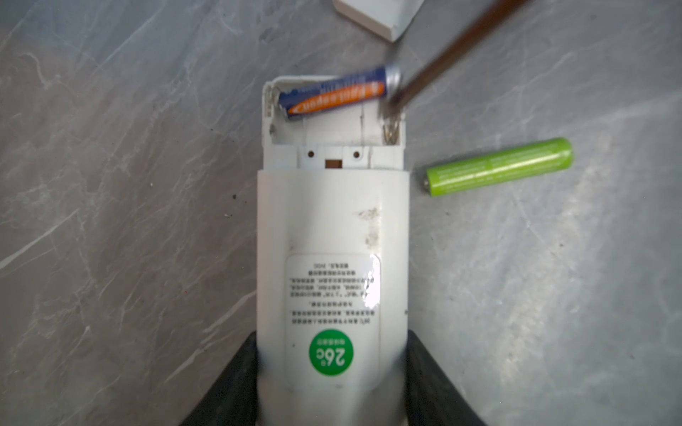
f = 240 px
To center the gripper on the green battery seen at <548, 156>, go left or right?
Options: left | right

right

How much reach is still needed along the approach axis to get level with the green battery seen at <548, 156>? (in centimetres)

1.3 centimeters

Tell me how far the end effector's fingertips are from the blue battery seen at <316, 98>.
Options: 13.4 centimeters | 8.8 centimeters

8.8 centimeters

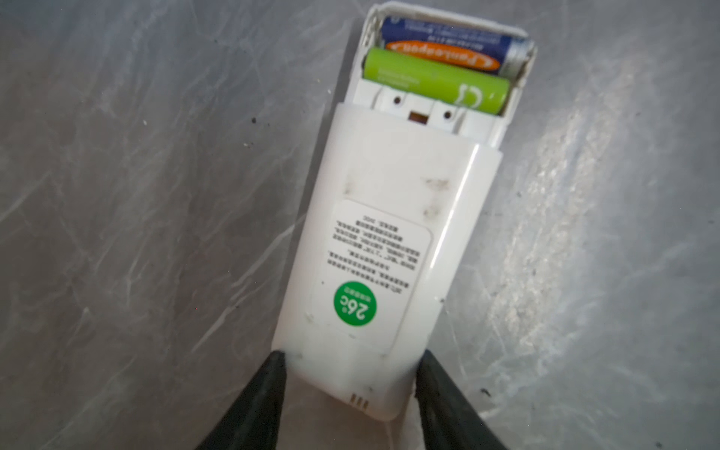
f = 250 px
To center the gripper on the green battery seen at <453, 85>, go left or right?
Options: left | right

right

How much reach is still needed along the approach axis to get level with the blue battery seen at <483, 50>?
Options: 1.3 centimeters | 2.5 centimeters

2.5 centimeters

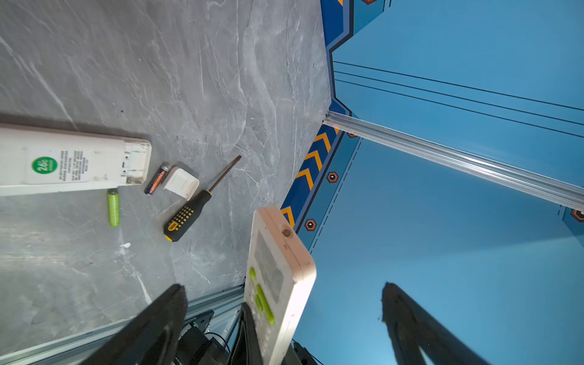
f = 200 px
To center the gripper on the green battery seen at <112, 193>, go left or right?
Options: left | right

left

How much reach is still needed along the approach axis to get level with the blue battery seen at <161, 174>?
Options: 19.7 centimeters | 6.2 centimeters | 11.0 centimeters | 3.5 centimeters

19.7 centimeters

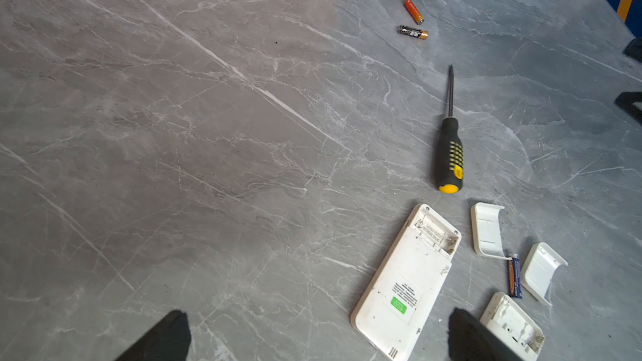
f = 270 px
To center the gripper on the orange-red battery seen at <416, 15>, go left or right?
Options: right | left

right

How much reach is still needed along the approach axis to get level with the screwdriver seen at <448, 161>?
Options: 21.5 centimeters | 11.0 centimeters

21.5 centimeters

